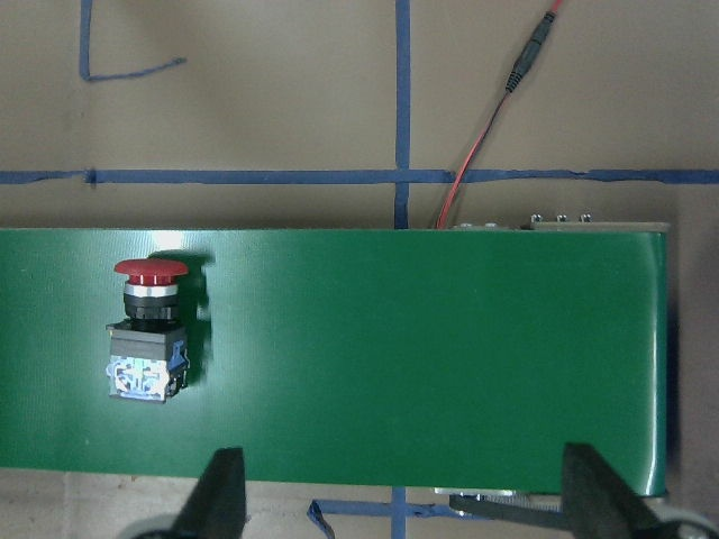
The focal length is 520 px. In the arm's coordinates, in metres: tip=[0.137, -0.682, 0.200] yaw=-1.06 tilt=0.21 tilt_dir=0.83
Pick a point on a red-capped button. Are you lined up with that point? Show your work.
Red-capped button: at (148, 272)
Spot straight below the gripper: (400, 394)
Gap right in the image ≈ -0.135 m
Gap up in the image ≈ 0.071 m
Image right, in the arm's axes = (cos(yaw), sin(yaw)) = (cos(-1.06), sin(-1.06)) = (0.489, -0.872)
Image up, in the arm's axes = (-sin(yaw), cos(yaw)) = (0.872, 0.489)
Move = gap right · image right + gap up · image up = -0.135 · (0.489, -0.872) + 0.071 · (0.872, 0.489) = (-0.004, 0.152) m
Goal = tip + move = (0.137, -0.682) + (-0.004, 0.152) = (0.133, -0.530) m
Length of the move = √((-0.004)² + 0.152²) = 0.152 m
Lined up (within 0.02 m)? 0.152 ≥ 0.02, so no
